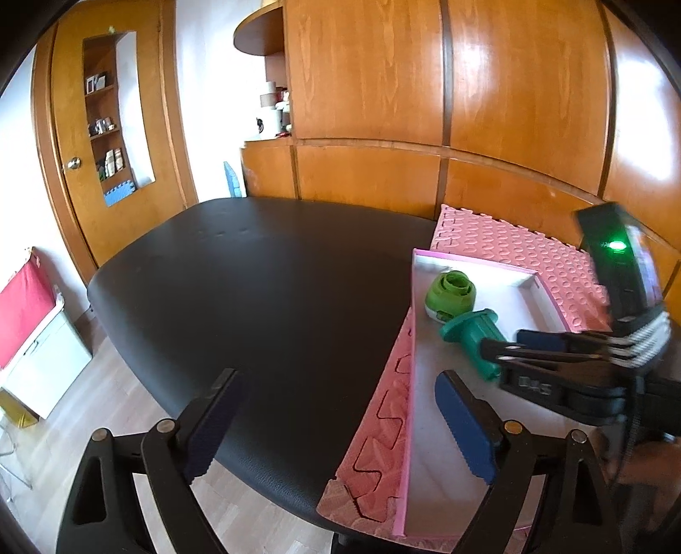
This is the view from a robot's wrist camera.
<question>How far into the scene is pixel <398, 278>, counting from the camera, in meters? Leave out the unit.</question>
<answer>0.367</answer>
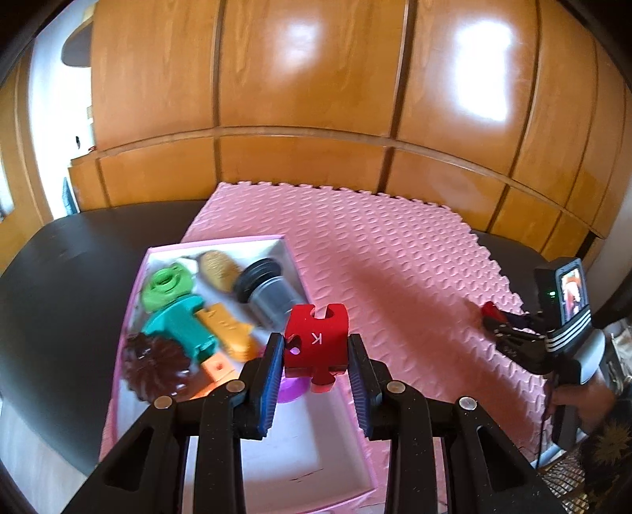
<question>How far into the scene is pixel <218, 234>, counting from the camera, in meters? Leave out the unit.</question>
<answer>0.360</answer>
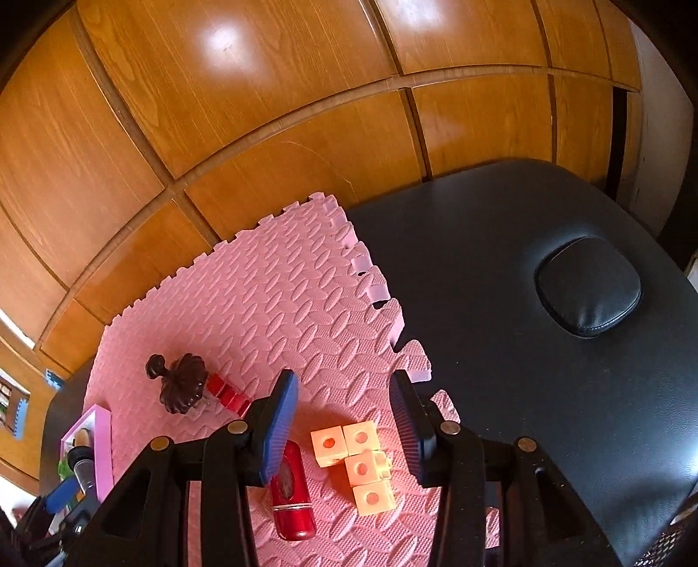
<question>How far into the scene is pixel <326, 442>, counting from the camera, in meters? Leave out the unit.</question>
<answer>0.151</answer>
